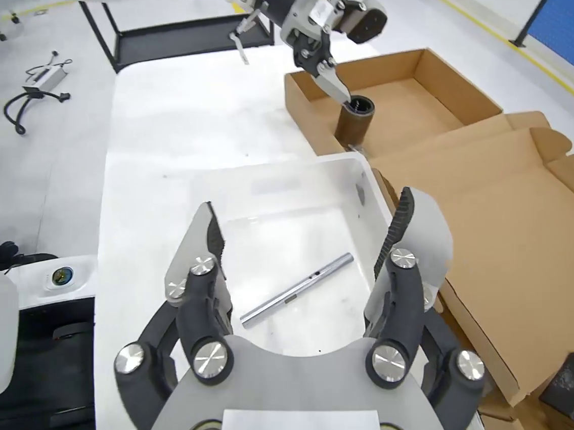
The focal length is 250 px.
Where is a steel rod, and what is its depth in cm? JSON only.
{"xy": [295, 289], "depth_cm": 29.2}
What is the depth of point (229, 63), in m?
0.543
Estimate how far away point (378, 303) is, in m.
0.088
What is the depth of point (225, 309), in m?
0.086
